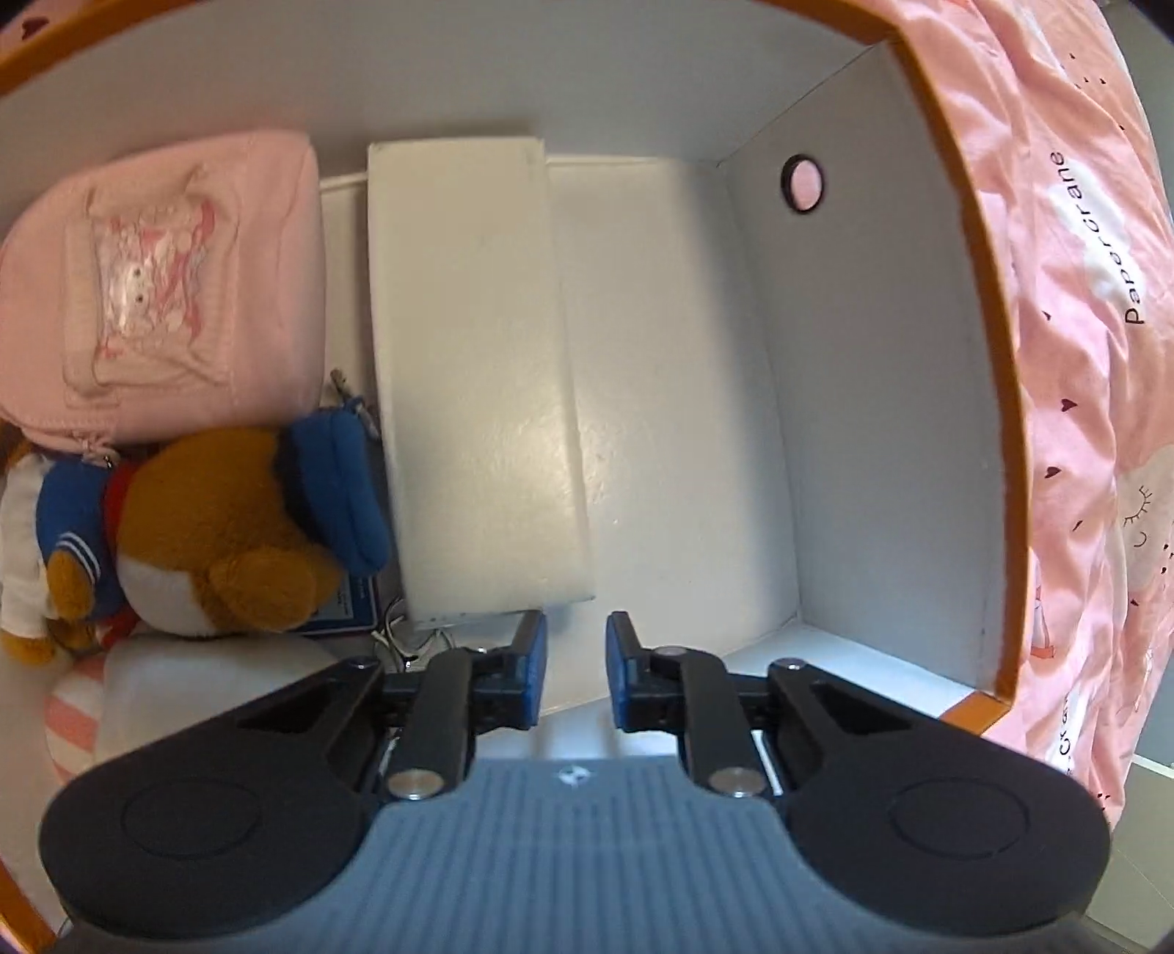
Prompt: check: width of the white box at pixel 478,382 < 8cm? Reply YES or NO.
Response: YES.

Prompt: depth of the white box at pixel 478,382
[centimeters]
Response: Around 15.6cm.

